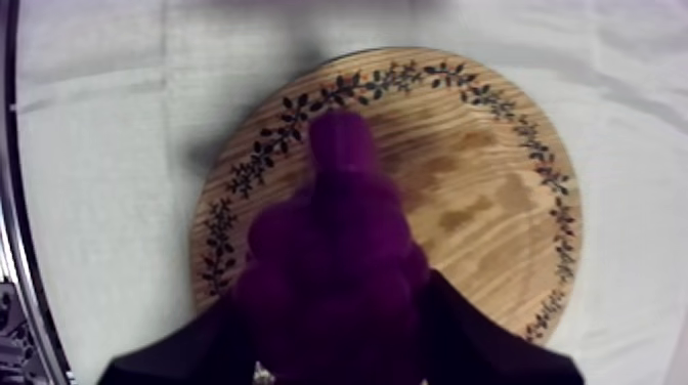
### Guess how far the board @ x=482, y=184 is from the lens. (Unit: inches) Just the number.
11.0

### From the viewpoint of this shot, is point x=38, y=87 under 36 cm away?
Yep.

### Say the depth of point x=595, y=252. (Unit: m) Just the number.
0.313

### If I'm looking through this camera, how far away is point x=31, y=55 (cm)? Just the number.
20.6

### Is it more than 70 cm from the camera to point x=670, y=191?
Nope.

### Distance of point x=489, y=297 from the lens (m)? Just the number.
0.298

